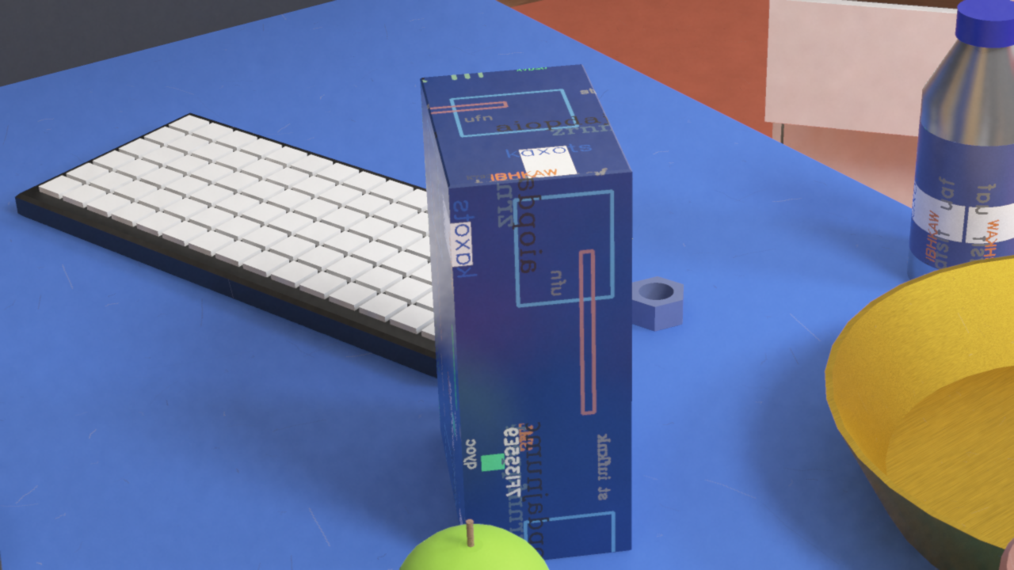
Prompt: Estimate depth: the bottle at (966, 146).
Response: approx. 85.1 cm

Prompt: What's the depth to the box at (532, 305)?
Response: approx. 66.8 cm

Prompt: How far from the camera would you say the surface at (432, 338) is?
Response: approx. 84.7 cm

